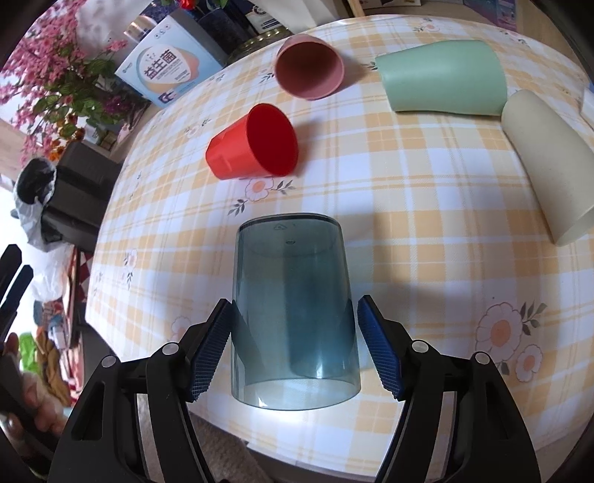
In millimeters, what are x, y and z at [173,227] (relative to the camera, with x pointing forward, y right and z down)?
(254, -146, -24)

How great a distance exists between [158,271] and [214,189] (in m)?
0.122

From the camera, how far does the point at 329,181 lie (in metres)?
0.176

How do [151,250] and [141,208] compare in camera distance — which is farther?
[141,208]

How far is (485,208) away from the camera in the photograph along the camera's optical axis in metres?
0.116

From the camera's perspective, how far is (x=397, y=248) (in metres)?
0.140

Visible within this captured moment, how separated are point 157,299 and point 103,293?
0.236 meters

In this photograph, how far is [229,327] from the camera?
0.338ft

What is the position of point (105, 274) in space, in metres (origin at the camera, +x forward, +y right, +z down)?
(0.340, -0.368, 0.055)

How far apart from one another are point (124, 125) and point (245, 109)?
986 millimetres

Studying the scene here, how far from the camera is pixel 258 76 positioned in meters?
0.292

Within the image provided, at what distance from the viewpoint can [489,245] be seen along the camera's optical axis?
0.110 meters

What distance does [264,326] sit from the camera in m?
0.091

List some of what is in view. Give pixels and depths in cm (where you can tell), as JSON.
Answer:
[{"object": "beige cup", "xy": [550, 164]}, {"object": "green cup", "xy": [442, 76], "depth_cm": 10.6}, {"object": "pink cup", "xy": [310, 67], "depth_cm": 20.9}, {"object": "red cup", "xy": [256, 143], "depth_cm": 16.0}, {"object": "clear blue-grey cup", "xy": [293, 308]}, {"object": "checked tablecloth", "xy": [427, 230], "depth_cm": 13.3}]

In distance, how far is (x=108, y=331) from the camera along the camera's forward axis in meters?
0.289

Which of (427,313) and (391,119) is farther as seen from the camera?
(391,119)

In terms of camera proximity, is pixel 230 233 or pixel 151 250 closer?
pixel 230 233

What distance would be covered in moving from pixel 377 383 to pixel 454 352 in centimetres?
5.3
